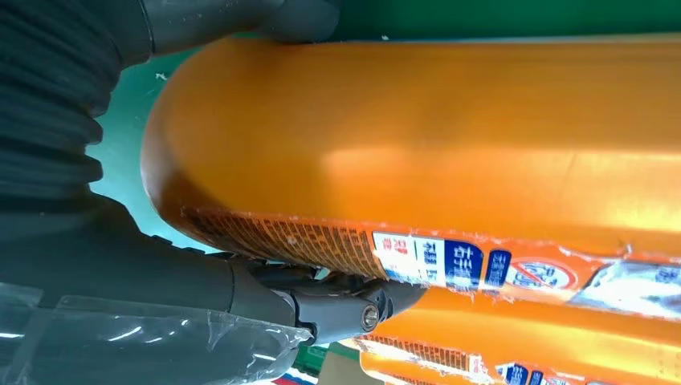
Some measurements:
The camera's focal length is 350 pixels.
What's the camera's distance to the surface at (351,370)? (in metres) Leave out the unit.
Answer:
0.743
